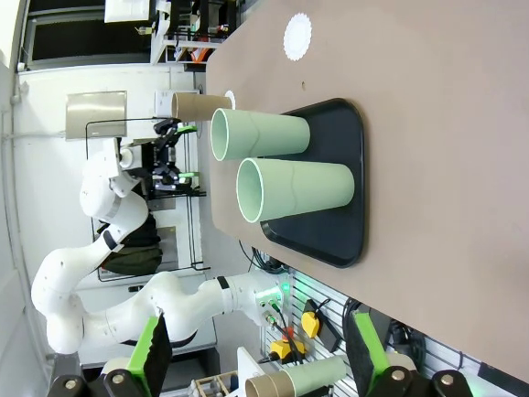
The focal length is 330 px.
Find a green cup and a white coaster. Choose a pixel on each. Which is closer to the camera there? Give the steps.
Green cup: pixel (273, 187), depth: about 40.8 cm
White coaster: pixel (297, 32), depth: about 54.4 cm
Comparison: 40.8 < 54.4
Closer to the camera: green cup
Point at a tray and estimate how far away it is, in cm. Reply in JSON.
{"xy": [328, 235], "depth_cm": 55.3}
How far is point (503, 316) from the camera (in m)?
0.27
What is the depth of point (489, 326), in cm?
28.4
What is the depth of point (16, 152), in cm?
342.9
